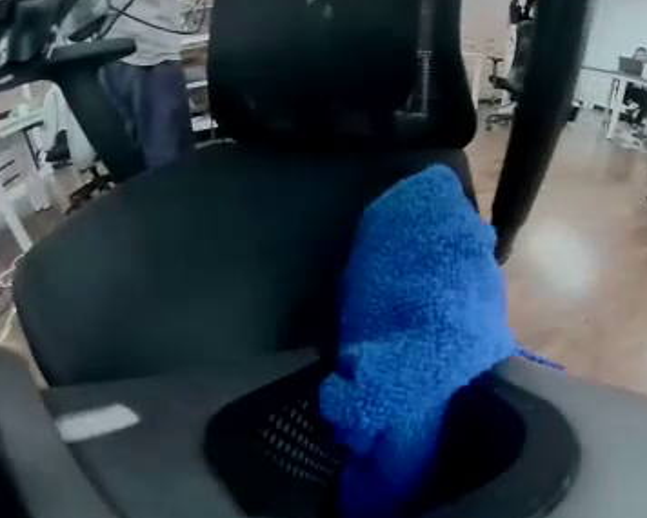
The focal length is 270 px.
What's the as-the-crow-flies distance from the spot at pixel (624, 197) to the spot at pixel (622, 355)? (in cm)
126.0 cm
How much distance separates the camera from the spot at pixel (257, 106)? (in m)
0.448 m
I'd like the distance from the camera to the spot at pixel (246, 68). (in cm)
40.1 cm
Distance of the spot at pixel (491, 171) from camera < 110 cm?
No
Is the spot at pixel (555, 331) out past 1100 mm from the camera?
No
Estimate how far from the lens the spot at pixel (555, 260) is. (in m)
0.838 m
